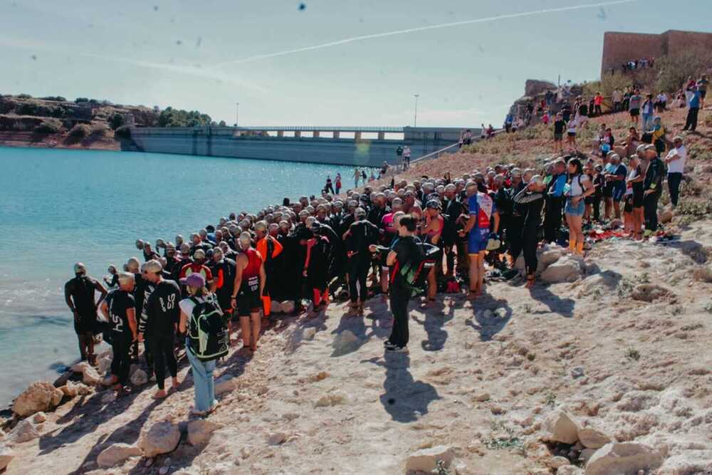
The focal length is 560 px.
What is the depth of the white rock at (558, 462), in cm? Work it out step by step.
Opposite edges: (547, 464), (567, 459)
Real size ≈ 16.3 cm
Size in the image = √((567 - 547)² + (464 - 459)²) = 21 px
Depth = focal length · real size / size in the image = 560 · 16.3 / 21 = 434.7 cm
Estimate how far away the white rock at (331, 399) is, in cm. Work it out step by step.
Opposite edges: (315, 403), (346, 396)
Real size ≈ 33.9 cm
Size in the image = √((346 - 315)² + (403 - 396)²) = 32 px
Depth = focal length · real size / size in the image = 560 · 33.9 / 32 = 593.2 cm
